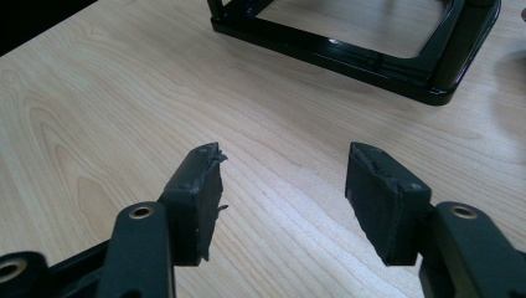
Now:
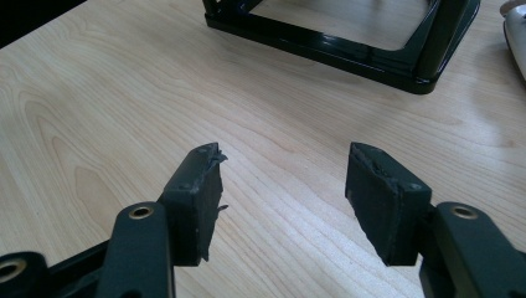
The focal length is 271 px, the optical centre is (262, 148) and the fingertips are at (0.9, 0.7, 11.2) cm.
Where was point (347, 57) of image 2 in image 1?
[359, 65]
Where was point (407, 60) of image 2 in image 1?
[422, 68]
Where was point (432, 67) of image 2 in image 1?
[449, 77]
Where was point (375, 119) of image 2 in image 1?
[387, 132]
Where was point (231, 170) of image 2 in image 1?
[235, 184]
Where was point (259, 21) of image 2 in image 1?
[267, 26]
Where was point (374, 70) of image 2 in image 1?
[386, 79]
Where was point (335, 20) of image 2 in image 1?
[345, 25]
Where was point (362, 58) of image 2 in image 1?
[374, 66]
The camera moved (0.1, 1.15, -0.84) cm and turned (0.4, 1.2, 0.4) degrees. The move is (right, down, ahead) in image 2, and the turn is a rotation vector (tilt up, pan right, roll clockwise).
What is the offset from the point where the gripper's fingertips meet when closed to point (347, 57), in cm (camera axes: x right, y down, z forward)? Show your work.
In image 1: (359, 65)
Lens distortion: small
Corrected for the turn = (359, 65) rotated by (-0.4, -1.2, -0.4) degrees = (352, 67)
Shift in y = 67 - 57 = 10 px
Pixels from centre = 67 - 148 = -81 px
Depth = (focal length * move down - pixels from centre * move ahead) / shift = (271 * 1.15 - (-81) * (-0.84)) / 10 = (311.65 - 68.04) / 10 = 243.61 / 10 = 24.4 cm
Right of the camera = (x - centre x) * depth / focal length = (347 - 262) * 24.4 / 271 = 7.7 cm
Down from the camera = (y - centre y) * depth / focal length = (57 - 148) * 24.4 / 271 = -8.2 cm
From the fingertips = (right, down, depth) - fingertips = (7.7, -8.2, 24.4) - (0.9, 0.7, 11.2) = (6.8, -8.9, 13.2) cm
Is that point where the fingertips would close? no
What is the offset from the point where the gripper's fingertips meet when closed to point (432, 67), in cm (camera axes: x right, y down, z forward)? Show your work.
In image 1: (449, 77)
Lens distortion: small
Corrected for the turn = (449, 77) rotated by (-0.4, -1.2, -0.4) degrees = (440, 79)
Shift in y = 79 - 67 = 12 px
Pixels from centre = 79 - 148 = -69 px
Depth = (focal length * move down - pixels from centre * move ahead) / shift = (271 * 1.15 - (-69) * (-0.84)) / 12 = (311.65 - 57.96) / 12 = 253.69 / 12 = 21.1 cm
Right of the camera: about 13.4 cm
Down from the camera: about -6.4 cm
From the fingertips = (right, down, depth) - fingertips = (13.4, -6.4, 21.1) - (0.9, 0.7, 11.2) = (12.5, -7.1, 9.9) cm
Is that point where the fingertips would close? no
